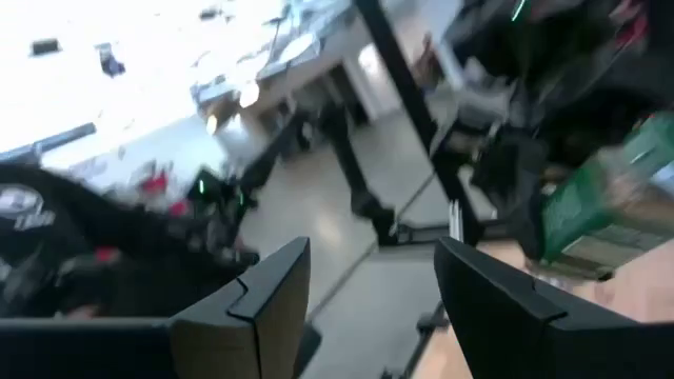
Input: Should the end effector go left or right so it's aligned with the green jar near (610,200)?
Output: right
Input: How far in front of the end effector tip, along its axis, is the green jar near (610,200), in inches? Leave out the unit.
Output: 2.2
